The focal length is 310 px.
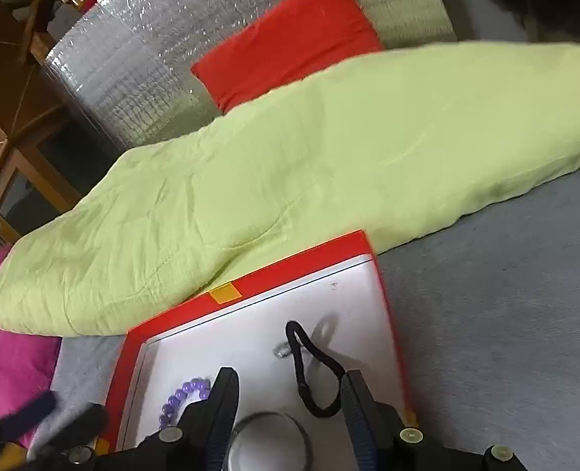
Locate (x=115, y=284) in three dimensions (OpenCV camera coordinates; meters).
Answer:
(-0.185, 0.045, 0.291)

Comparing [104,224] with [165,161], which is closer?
[104,224]

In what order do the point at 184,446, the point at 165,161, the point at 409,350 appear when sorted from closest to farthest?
1. the point at 184,446
2. the point at 409,350
3. the point at 165,161

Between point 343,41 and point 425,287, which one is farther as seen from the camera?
point 343,41

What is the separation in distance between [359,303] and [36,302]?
0.41 meters

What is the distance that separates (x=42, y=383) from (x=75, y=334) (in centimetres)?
20.1

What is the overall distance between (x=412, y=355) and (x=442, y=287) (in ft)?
0.17

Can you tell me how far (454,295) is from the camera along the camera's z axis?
0.18m

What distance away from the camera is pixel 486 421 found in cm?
11.3

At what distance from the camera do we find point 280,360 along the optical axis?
19.9cm

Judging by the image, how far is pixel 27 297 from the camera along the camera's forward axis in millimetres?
319

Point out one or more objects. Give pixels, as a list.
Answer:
- small metal ring [281, 350]
- silver bangle [270, 457]

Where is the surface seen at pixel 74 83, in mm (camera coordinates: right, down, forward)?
(-613, -486, 678)

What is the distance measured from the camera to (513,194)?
19.7 cm

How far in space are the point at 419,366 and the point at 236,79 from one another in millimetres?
696

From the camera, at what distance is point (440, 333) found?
163 millimetres

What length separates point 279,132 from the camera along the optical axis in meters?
0.29

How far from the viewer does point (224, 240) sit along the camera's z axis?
26.6 centimetres
